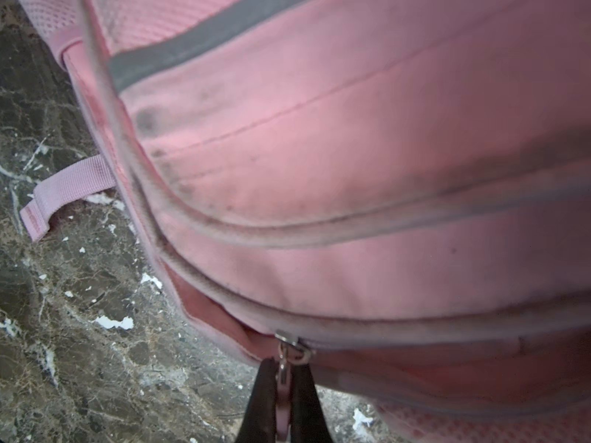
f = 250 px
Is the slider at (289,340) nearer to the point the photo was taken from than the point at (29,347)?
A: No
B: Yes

B

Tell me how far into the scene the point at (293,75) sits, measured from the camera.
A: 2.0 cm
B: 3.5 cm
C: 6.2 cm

C

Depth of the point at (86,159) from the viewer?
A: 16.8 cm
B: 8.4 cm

A

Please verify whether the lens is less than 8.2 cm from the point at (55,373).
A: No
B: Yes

A

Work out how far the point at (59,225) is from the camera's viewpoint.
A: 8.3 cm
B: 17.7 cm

B

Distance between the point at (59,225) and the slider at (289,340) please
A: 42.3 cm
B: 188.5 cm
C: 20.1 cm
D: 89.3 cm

C

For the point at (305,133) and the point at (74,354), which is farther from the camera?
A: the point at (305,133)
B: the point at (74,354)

B

